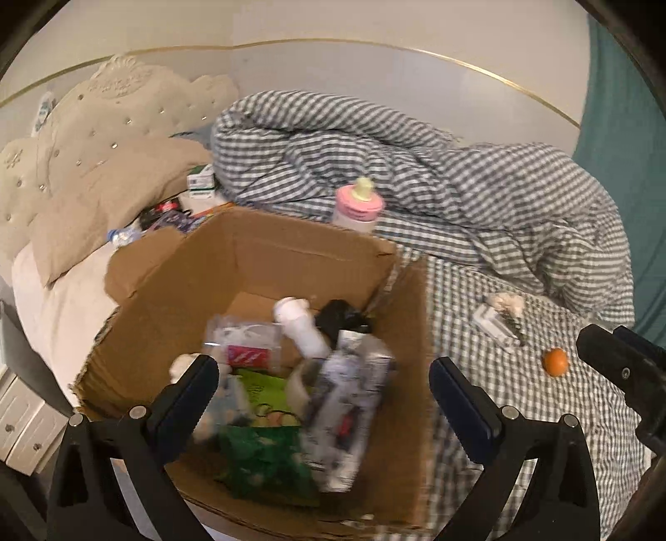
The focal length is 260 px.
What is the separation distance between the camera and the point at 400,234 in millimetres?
518

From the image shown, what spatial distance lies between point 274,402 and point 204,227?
208mm

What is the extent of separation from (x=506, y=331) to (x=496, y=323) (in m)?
0.026

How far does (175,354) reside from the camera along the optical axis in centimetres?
24.7

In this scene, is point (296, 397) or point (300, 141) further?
point (300, 141)

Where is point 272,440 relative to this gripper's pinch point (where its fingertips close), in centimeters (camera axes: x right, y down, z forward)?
(-4.7, 10.8, 7.1)

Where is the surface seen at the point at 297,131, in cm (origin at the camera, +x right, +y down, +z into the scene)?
(-6.0, -34.3, 49.8)

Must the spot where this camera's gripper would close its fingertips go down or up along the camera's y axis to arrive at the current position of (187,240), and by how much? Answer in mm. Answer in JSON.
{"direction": "up", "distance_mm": 82}

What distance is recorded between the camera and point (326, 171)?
1.716ft

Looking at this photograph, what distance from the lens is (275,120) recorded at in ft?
1.492

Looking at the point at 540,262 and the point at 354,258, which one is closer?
the point at 354,258

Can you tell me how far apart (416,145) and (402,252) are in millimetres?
286

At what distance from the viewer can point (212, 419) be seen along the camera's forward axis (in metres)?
0.201

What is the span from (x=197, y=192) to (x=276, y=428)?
2.118 ft

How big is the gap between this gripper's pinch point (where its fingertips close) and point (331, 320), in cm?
20.9

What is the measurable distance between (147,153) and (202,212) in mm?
322

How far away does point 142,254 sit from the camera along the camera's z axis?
19.7cm

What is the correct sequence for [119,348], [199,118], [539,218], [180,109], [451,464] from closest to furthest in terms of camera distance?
[119,348], [451,464], [539,218], [180,109], [199,118]

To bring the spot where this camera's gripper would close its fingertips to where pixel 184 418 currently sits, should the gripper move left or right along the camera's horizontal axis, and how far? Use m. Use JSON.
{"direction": "left", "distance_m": 0.049}

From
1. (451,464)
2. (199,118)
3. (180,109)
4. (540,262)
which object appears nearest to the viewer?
(451,464)

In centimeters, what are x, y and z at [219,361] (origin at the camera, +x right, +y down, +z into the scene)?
(-11.6, 8.6, 26.0)

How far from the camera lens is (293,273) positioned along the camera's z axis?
0.346 m

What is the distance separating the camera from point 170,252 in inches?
8.75

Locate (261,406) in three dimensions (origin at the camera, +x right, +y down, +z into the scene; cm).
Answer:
(-6.4, 12.4, 23.6)

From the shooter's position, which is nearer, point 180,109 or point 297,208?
point 297,208

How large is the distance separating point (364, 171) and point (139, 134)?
1.017 meters

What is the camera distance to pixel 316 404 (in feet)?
0.714
